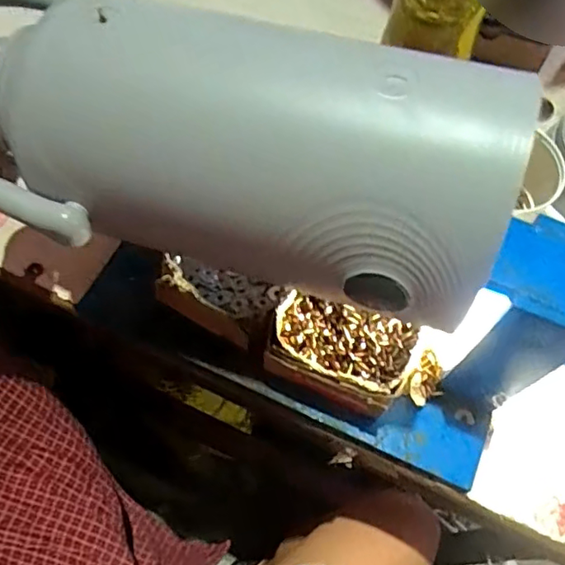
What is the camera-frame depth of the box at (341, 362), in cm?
45.3
